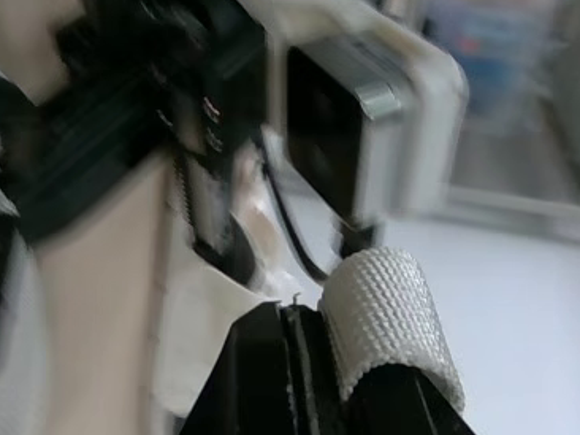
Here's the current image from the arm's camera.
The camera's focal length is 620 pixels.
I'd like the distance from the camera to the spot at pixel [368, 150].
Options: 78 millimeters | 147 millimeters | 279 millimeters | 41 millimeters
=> 147 millimeters
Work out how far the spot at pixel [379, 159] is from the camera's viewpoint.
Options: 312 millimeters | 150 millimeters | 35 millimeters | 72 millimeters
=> 150 millimeters
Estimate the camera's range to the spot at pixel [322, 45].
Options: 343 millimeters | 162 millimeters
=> 162 millimeters
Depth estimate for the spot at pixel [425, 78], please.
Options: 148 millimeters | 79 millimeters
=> 148 millimeters
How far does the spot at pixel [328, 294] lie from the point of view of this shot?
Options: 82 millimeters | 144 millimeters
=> 82 millimeters
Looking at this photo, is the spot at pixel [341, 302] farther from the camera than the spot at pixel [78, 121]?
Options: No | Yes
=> No
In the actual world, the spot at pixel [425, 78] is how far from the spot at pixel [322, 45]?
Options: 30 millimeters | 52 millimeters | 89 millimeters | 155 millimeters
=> 30 millimeters
